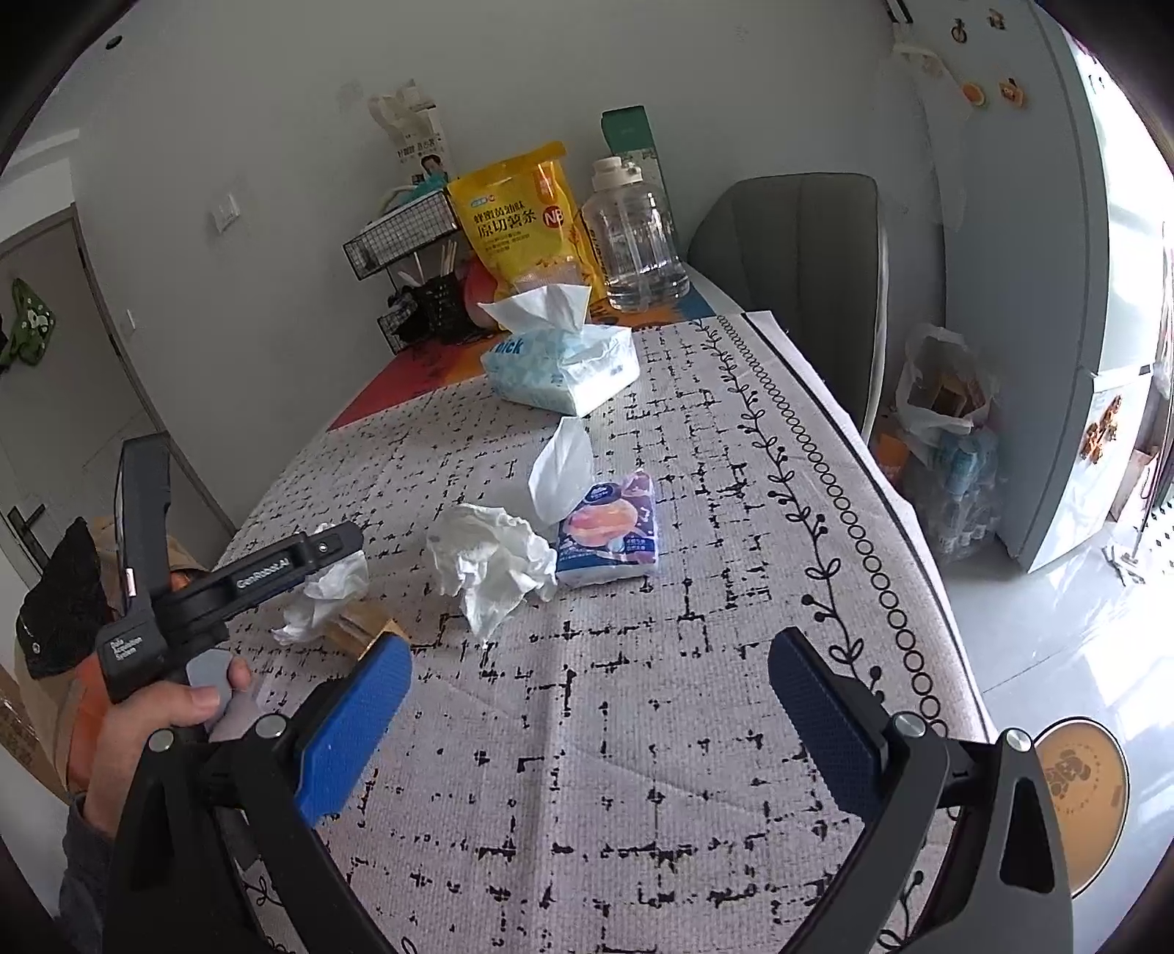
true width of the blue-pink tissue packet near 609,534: 2.1in
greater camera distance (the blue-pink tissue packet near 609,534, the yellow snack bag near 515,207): the yellow snack bag
